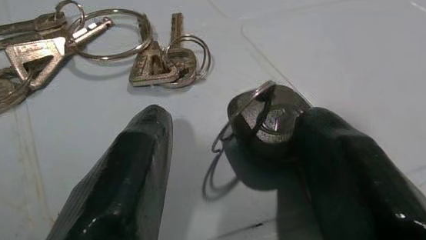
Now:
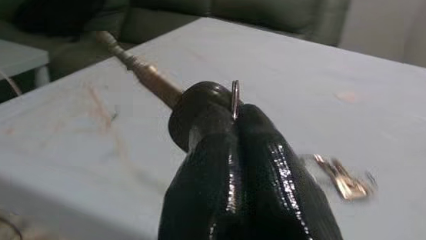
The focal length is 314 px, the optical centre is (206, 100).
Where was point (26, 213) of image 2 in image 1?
out of view
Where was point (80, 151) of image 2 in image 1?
out of view
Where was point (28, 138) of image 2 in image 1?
out of view
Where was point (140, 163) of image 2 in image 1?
out of view
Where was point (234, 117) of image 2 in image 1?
on the gripper
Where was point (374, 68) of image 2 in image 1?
out of view
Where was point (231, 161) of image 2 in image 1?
on the gripper
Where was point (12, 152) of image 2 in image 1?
out of view
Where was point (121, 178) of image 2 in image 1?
out of view
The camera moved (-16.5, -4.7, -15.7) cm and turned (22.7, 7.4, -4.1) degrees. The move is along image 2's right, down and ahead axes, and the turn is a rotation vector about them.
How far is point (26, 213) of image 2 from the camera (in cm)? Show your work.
In image 1: out of view, so can't triangulate
Depth by eye ≈ 22.8 cm
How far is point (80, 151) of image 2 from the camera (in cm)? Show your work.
In image 1: out of view, so can't triangulate
Depth by eye ≈ 29.2 cm
